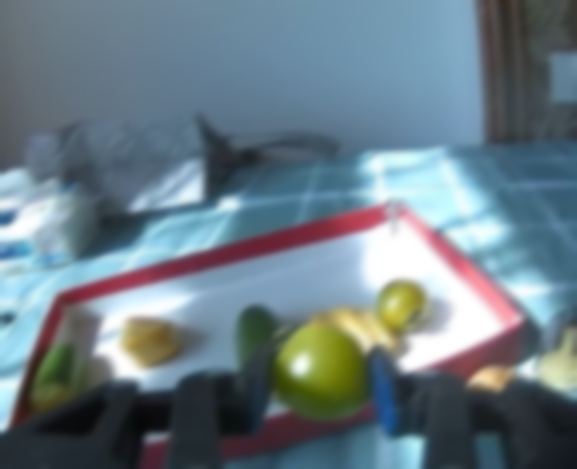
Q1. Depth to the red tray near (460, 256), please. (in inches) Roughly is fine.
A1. 12

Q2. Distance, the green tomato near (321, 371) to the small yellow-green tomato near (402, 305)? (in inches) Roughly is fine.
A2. 6

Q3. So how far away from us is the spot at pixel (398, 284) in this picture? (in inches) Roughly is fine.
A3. 11

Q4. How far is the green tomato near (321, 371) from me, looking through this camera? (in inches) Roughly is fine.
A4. 5

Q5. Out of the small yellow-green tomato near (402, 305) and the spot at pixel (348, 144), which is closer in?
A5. small yellow-green tomato near (402, 305)

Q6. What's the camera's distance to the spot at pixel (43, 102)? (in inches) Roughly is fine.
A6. 34

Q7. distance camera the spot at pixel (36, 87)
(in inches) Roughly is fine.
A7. 33

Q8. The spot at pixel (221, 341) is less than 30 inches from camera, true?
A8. yep

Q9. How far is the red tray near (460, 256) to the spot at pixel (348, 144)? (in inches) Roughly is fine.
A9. 22

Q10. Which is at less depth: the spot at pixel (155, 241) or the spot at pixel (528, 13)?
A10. spot at pixel (155, 241)

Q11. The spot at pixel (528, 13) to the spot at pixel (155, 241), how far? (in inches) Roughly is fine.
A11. 26

